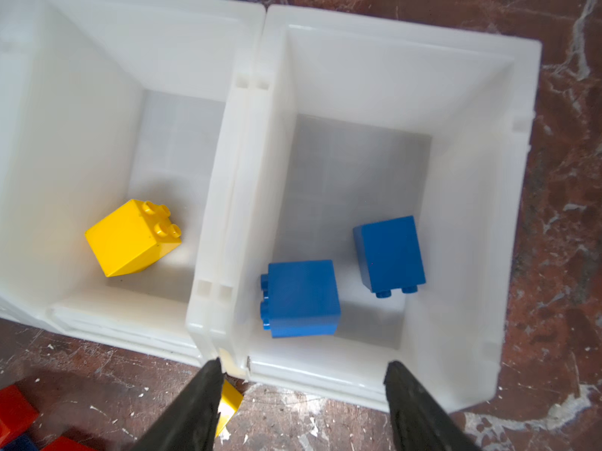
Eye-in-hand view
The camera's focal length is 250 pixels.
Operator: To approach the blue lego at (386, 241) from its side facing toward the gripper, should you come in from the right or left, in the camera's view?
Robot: left
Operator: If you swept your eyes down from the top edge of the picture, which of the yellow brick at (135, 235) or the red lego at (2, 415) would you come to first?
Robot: the yellow brick
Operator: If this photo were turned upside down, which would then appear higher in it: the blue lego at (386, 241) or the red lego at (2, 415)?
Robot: the red lego
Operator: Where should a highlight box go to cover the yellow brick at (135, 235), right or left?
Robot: left
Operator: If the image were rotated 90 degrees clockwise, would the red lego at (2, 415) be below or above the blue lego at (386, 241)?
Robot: above
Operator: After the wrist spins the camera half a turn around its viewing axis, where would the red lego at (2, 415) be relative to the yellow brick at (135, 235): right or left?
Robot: right
